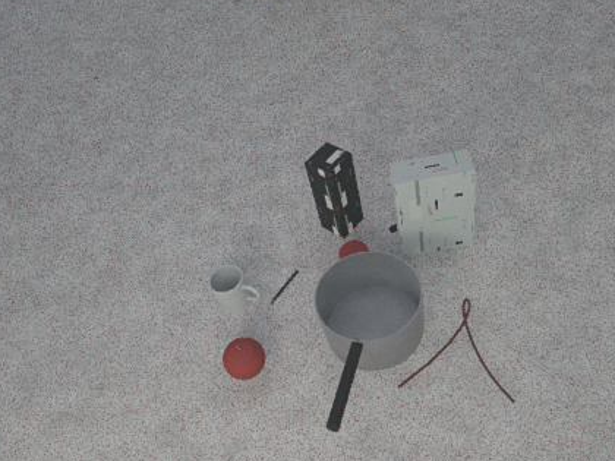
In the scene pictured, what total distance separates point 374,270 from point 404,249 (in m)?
0.101

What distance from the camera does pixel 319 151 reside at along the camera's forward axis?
1247 millimetres

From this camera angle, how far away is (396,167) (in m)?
1.150

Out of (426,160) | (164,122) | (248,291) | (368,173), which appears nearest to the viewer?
(426,160)

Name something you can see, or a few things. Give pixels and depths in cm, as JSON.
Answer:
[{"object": "mug", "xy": [235, 297], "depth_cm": 124.1}, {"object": "box", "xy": [434, 202], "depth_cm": 116.4}, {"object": "pot", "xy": [368, 312], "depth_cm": 120.9}]

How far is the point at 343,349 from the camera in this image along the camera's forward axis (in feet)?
3.589

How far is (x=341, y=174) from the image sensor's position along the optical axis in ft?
4.050

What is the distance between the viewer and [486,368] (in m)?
1.081

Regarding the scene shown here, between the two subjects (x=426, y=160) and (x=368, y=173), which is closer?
(x=426, y=160)

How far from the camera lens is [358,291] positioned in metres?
1.246

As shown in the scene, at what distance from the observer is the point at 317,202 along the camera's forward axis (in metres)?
1.318

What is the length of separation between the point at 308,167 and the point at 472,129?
1.640 ft

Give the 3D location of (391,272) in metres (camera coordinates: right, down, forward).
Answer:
(0.168, 0.084, 1.194)

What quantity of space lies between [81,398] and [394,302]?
652mm

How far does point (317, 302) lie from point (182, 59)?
1.151 m

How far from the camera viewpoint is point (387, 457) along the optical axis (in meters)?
1.020

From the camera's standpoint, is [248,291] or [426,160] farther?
[248,291]

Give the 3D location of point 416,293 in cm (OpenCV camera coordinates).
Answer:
(21.1, 12.1, 115.8)
